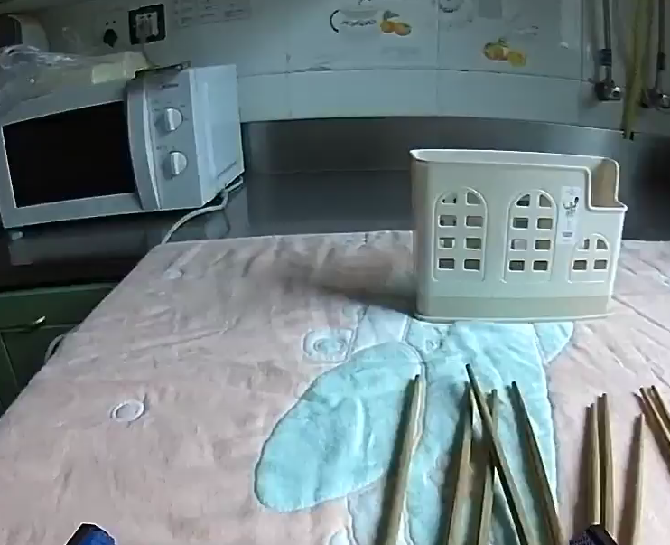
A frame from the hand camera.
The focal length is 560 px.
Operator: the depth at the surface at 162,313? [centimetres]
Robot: 53.6 centimetres
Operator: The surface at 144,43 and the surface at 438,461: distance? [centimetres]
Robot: 118.5 centimetres
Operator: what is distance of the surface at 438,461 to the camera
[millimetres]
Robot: 320 millimetres
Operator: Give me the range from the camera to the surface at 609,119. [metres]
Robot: 1.176 metres
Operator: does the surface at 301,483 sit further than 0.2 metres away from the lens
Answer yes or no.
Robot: Yes
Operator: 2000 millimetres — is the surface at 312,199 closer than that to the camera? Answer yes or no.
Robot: Yes
